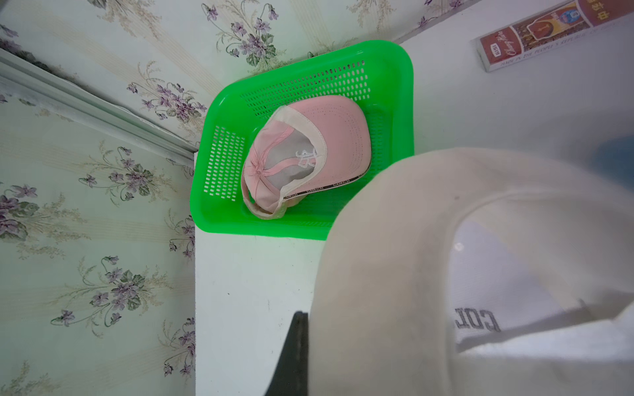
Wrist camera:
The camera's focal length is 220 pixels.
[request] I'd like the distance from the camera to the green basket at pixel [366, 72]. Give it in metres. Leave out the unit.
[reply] 0.343
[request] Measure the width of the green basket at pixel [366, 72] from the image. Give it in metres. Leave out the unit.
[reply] 0.266
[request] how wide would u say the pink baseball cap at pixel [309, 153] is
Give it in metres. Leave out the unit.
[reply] 0.254
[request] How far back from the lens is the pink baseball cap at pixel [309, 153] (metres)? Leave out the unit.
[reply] 0.411
